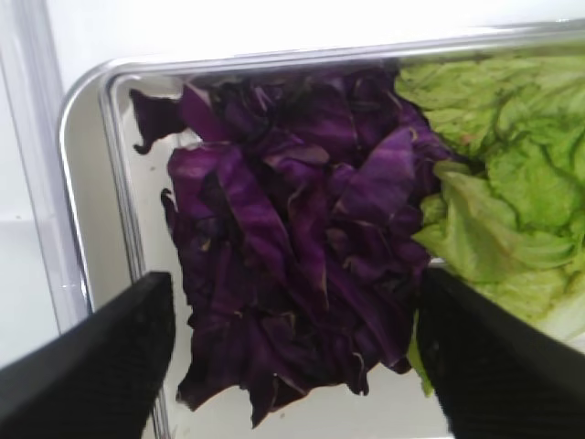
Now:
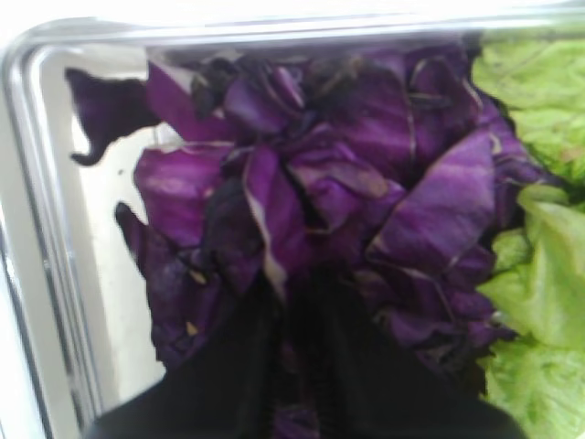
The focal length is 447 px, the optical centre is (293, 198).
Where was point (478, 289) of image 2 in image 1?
[412, 237]
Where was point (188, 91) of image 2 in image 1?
[210, 106]
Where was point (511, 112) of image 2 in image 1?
[424, 112]
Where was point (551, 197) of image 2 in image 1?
[457, 169]
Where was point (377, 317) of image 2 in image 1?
[346, 263]
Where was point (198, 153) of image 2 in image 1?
[212, 149]
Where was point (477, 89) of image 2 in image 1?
[399, 97]
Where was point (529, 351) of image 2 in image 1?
hidden
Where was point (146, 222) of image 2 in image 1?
[176, 199]
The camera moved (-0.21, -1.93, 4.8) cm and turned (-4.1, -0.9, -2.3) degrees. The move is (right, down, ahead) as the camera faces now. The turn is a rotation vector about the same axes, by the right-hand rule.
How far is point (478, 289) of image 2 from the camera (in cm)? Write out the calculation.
In image 1: (412, 237)
Lens distortion: small
Without the rotation = (412, 237) rotated by (4.1, 0.9, 2.3) degrees = (418, 210)
Shift in y = 210 − 289 = -79 px
Pixels from centre = 210 − 198 = 12 px
Depth = (focal length × move down − pixels from centre × move ahead) ÷ shift = (447 × (-1.93) − 12 × 4.8) ÷ (-79) = (-862.71 − 57.6) ÷ (-79) = -920.31 ÷ (-79) = 11.6 cm
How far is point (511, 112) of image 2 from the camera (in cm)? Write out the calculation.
In image 1: (424, 112)
Lens distortion: small
Without the rotation = (424, 112) rotated by (4.1, 0.9, 2.3) degrees = (438, 83)
Shift in x = 438 − 511 = -73 px
Pixels from centre = 438 − 293 = 145 px
Depth = (focal length × move right − pixels from centre × move ahead) ÷ shift = (447 × (-0.21) − 145 × 4.8) ÷ (-73) = (-93.87 − 696) ÷ (-73) = -789.87 ÷ (-73) = 10.8 cm
